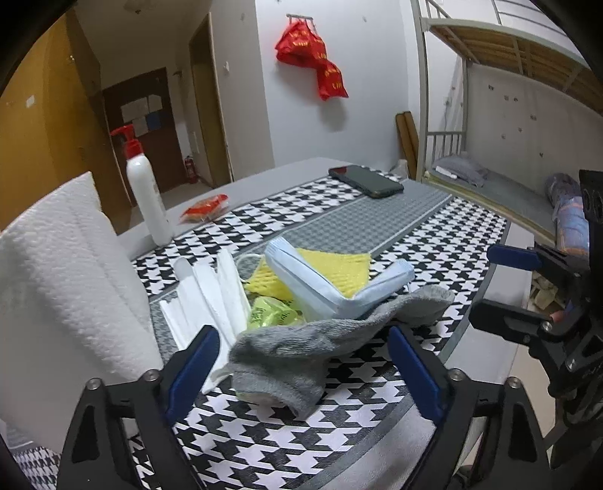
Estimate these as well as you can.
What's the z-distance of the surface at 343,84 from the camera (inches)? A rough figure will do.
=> 51 inches
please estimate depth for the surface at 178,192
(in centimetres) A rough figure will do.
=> 300 centimetres
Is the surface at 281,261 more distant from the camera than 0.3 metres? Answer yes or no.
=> no
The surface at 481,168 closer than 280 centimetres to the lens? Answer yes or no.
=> yes
